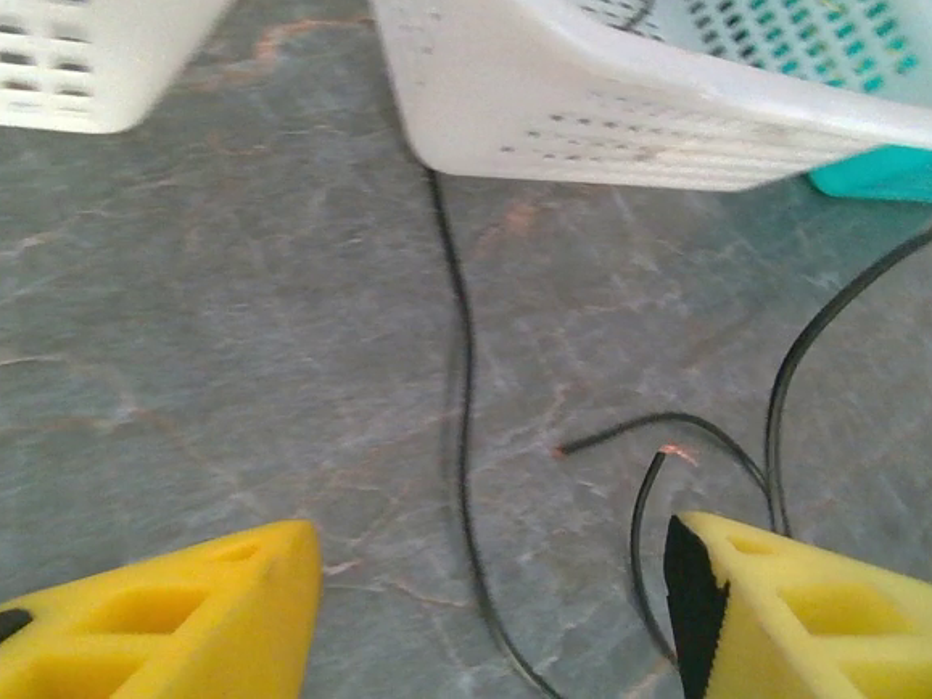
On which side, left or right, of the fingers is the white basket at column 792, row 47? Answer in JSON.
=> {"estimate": "right"}
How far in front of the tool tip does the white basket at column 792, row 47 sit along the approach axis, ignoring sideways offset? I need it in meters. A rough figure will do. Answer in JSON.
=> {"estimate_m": 0.28}
